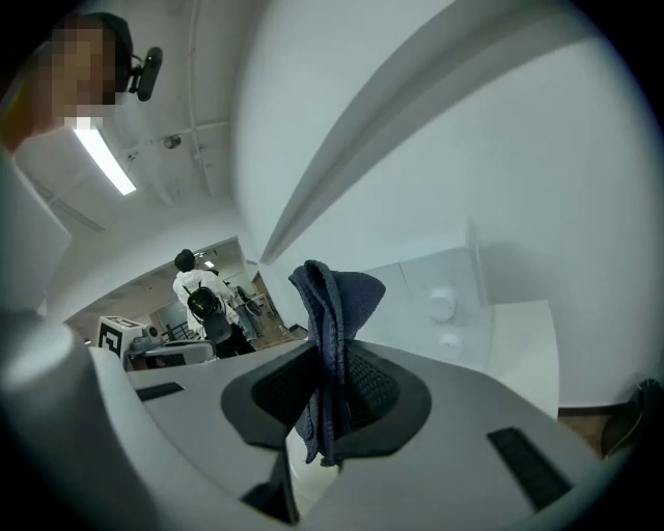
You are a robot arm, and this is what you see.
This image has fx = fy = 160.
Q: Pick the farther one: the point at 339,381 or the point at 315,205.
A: The point at 315,205 is the more distant one.
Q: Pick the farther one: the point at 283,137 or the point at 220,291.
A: The point at 220,291 is the more distant one.
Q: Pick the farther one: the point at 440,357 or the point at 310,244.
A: The point at 310,244 is the more distant one.
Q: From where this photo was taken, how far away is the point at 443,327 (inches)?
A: It's roughly 7.8 in from the lens.
